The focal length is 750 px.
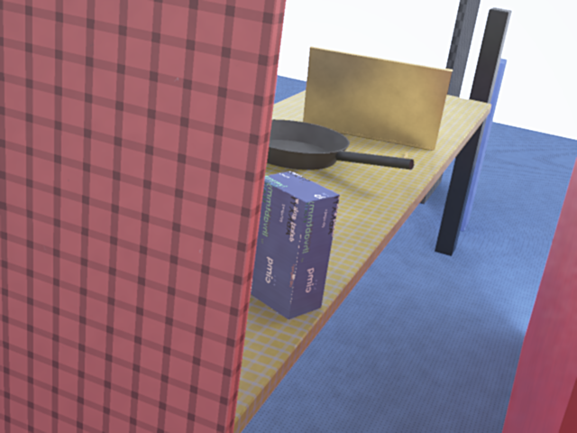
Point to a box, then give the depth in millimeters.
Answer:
[293,244], 949 millimeters

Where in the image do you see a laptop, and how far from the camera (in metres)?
(375, 96), 1.771 metres

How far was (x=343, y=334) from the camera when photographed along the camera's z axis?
8.182 ft

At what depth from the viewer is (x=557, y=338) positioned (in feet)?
2.960

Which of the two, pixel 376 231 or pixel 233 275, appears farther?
pixel 376 231

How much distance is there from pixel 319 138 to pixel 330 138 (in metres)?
0.029

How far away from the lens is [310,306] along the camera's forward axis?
100.5 cm

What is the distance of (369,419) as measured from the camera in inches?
82.25

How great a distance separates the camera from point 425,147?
1.814 m

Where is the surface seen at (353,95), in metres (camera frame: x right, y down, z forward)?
(0.156, -0.290, 1.783)

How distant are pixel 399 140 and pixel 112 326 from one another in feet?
3.960

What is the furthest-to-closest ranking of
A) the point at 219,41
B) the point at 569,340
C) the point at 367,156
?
the point at 367,156 > the point at 569,340 > the point at 219,41

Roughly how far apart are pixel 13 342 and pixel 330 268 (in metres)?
0.499

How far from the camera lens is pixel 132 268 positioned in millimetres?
706

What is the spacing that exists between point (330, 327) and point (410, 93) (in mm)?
1035

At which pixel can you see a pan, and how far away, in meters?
[318,142], 1.711 meters

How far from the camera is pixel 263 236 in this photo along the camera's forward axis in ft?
3.249

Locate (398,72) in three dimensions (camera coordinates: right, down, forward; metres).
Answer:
(0.255, -0.332, 1.721)

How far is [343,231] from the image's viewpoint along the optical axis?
4.206ft

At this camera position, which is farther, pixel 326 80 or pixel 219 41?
pixel 326 80
